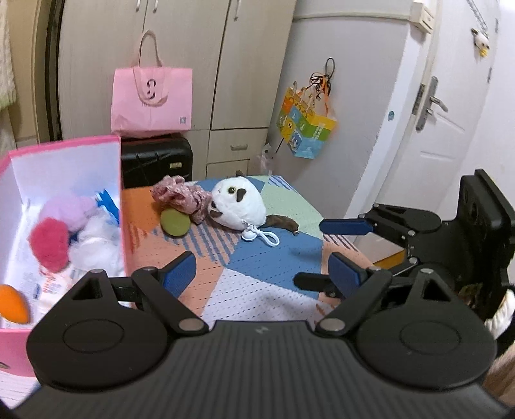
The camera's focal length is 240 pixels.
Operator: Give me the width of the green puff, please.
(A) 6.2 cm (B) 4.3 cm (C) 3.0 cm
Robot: B
